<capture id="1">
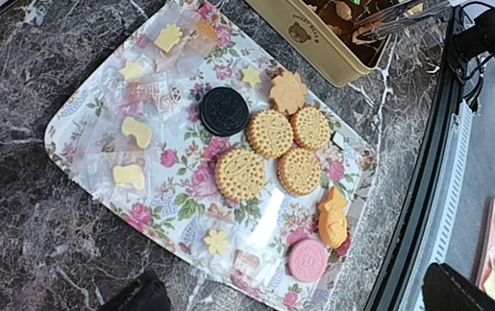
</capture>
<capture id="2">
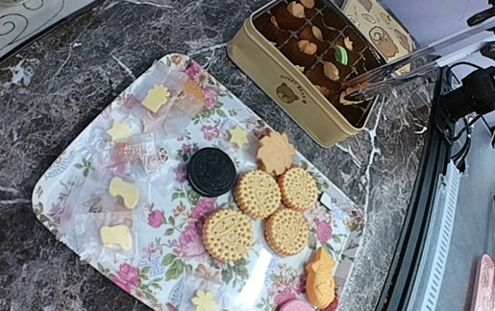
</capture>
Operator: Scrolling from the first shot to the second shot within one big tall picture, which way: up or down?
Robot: Up.
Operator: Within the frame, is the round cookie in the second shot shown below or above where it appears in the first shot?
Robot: Below.
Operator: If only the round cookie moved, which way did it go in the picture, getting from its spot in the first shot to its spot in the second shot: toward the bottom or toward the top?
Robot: Toward the bottom.
